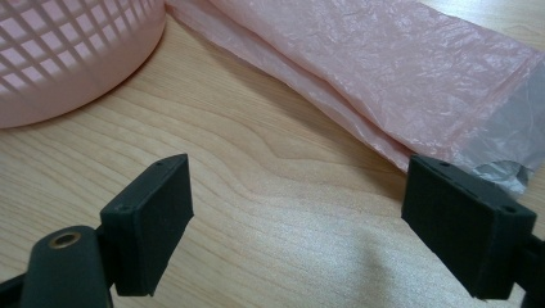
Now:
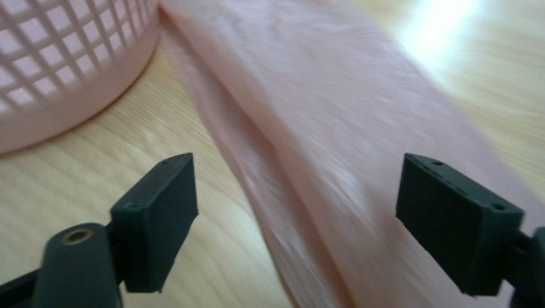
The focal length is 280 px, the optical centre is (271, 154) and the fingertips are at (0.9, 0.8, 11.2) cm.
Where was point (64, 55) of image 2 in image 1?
[63, 42]
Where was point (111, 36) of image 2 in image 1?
[103, 28]
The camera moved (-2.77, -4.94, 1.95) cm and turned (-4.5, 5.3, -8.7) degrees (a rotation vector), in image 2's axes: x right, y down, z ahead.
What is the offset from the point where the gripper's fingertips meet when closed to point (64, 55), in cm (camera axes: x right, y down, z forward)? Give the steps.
Match in image 1: (63, 42)
Lens distortion: small
Without the rotation = (63, 42) rotated by (4.5, -5.3, 8.7) degrees = (34, -31)
Shift in y = -31 - 55 = -86 px
Pixels from centre = -31 - 154 = -185 px
Depth = (focal length × move down - pixels from centre × move ahead) / shift = (280 × (-4.94) - (-185) × 1.95) / (-86) = (-1383.2 - (-360.75)) / (-86) = -1022.45 / (-86) = 11.9 cm
Right of the camera = (x - centre x) × depth / focal length = (64 - 271) × 11.9 / 280 = -8.8 cm
Down from the camera = (y - centre y) × depth / focal length = (55 - 154) × 11.9 / 280 = -4.2 cm
From the fingertips = (right, down, depth) - fingertips = (-8.8, -4.2, 11.9) - (0.9, 0.8, 11.2) = (-9.7, -5.0, 0.7) cm
Would closing now pinch that exact spot? no
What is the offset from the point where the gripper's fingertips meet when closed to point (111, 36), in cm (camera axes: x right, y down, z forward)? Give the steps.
Match in image 1: (103, 28)
Lens distortion: small
Without the rotation = (103, 28) rotated by (4.5, -5.3, 8.7) degrees = (83, -37)
Shift in y = -37 - 36 = -73 px
Pixels from centre = -37 - 154 = -191 px
Depth = (focal length × move down - pixels from centre × move ahead) / shift = (280 × (-4.94) - (-191) × 1.95) / (-73) = (-1383.2 - (-372.45)) / (-73) = -1010.75 / (-73) = 13.8 cm
Right of the camera = (x - centre x) × depth / focal length = (111 - 271) × 13.8 / 280 = -7.9 cm
Down from the camera = (y - centre y) × depth / focal length = (36 - 154) × 13.8 / 280 = -5.8 cm
From the fingertips = (right, down, depth) - fingertips = (-7.9, -5.8, 13.8) - (0.9, 0.8, 11.2) = (-8.8, -6.6, 2.6) cm
Would closing now pinch that exact spot? no
